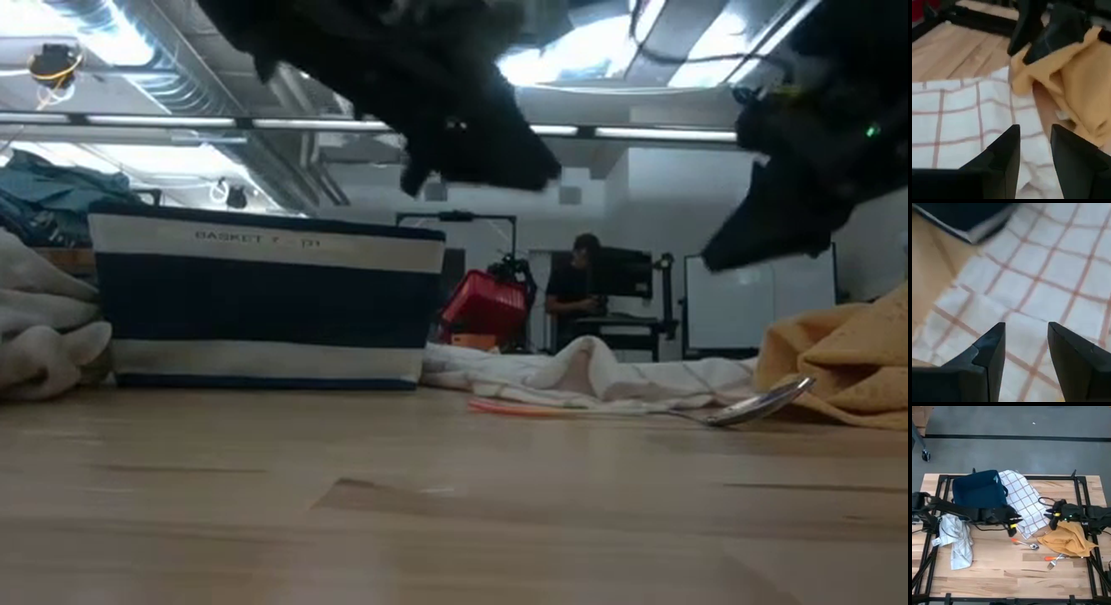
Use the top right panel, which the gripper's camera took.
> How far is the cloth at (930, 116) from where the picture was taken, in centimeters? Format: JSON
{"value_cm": 29.4}
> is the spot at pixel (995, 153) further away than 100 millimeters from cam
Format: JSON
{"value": false}
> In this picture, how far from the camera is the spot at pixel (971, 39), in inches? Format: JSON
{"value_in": 18.0}
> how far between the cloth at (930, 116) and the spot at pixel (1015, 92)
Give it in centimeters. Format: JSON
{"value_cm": 14.9}
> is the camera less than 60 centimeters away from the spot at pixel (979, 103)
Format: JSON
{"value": true}
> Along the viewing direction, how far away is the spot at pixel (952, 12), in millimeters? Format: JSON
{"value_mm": 544}
